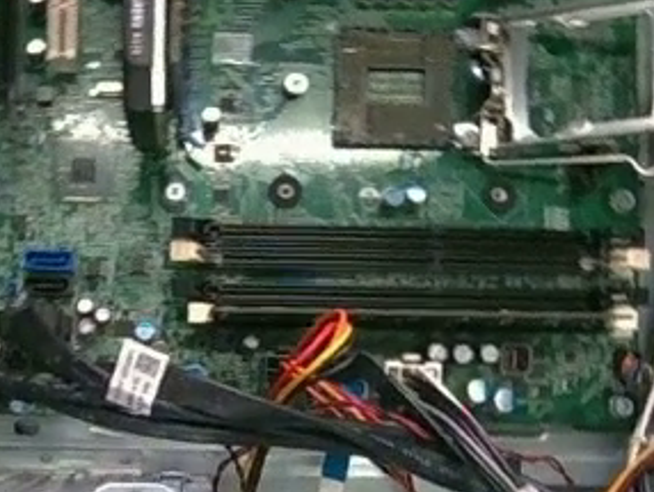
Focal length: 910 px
What is the true 3D distance from point (90,383) to point (154,271) in centimetres? Roughly is fine. Answer in a sentence.
Answer: The segment joining point (90,383) and point (154,271) has a length of 8cm.
If I'm looking through this camera, how far away is point (90,383) in centimetres? Roughly is fine. Answer in a sentence.
Answer: The camera depth at point (90,383) is 24cm.
point (108,394) or point (325,44) nearer to camera
Answer in a sentence.
Answer: Measured from the camera, the closer of point (108,394) and point (325,44) is point (108,394).
Can you tell how far point (154,271) is from the camera in centimetres? Roughly is fine. Answer in a sentence.
Answer: The depth of point (154,271) is 32cm.
what is distance of point (122,312) to the camera
Measure in centimetres. Roughly is fine. Answer in a sentence.
Answer: Point (122,312) is at a depth of 31cm.
Point (30,124): more than 20cm from the lens or not?
Answer: Yes
Judging from the image, how far is point (325,44) from point (30,124) in centimetres? Roughly is fine. Answer in a sentence.
Answer: The segment joining point (325,44) and point (30,124) has a length of 11cm.
